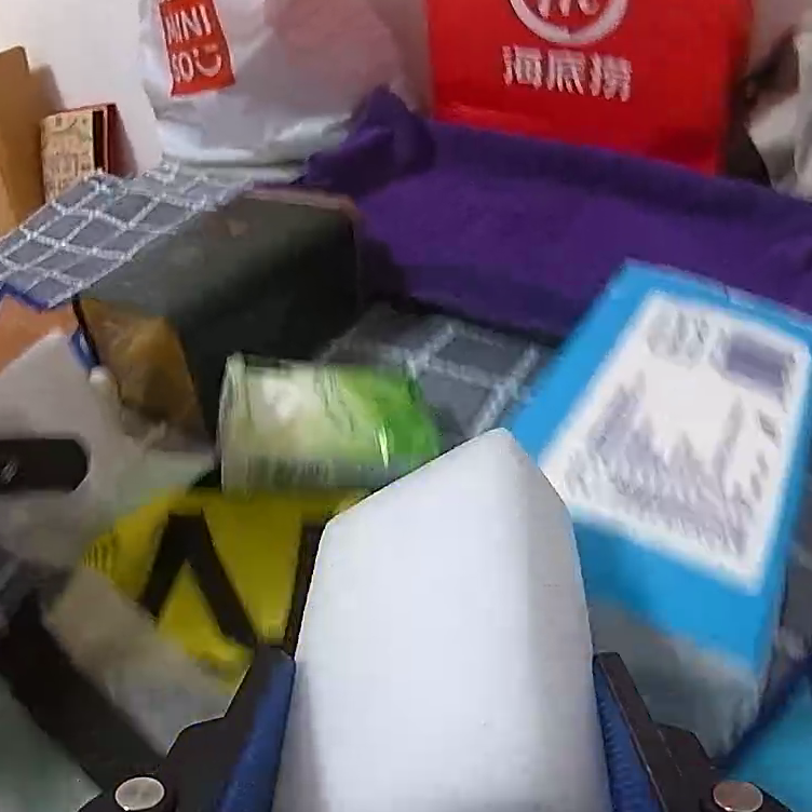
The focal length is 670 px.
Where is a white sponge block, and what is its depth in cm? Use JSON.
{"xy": [440, 754], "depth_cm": 9.1}
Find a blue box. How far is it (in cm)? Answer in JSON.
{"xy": [674, 418], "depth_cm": 18.6}
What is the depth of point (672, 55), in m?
0.350
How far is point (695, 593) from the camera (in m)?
0.148
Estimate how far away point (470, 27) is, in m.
0.401
